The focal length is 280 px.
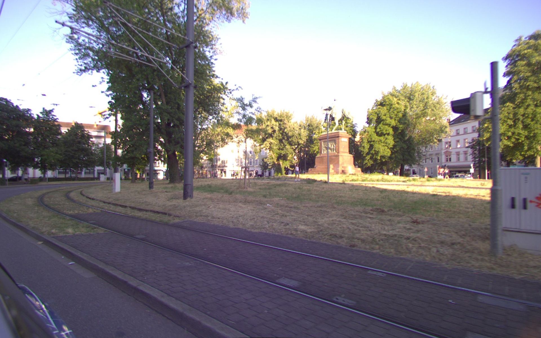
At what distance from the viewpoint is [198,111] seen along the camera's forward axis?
27096 mm

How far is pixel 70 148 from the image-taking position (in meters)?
56.2

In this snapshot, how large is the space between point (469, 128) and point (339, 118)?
57.0m

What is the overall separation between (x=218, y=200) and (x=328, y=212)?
5.62 meters

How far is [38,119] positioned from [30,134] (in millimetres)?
3661

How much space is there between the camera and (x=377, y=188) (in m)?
17.6

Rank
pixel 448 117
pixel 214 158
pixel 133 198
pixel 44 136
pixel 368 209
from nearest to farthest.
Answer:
pixel 368 209
pixel 133 198
pixel 214 158
pixel 44 136
pixel 448 117

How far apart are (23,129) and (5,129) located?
210 cm

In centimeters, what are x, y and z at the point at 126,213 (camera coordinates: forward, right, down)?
(1086, -539, 172)

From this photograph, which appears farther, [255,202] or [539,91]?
[539,91]

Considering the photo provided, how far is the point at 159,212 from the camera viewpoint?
1055 centimetres

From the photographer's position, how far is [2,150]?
43094mm

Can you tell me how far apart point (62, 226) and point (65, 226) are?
82mm

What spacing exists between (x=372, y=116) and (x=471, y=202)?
44.2 m

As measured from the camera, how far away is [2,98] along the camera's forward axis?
148ft

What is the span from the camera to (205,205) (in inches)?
412

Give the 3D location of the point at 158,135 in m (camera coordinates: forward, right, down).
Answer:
(24.57, -9.45, -2.81)

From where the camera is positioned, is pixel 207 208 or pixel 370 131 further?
pixel 370 131

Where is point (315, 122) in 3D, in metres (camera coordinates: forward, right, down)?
(75.56, 13.28, -11.85)

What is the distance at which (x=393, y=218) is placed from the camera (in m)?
7.26

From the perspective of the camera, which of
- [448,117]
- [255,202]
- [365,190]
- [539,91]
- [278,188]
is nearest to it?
[255,202]

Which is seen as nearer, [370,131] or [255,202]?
[255,202]

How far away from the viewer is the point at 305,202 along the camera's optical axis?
36.1ft
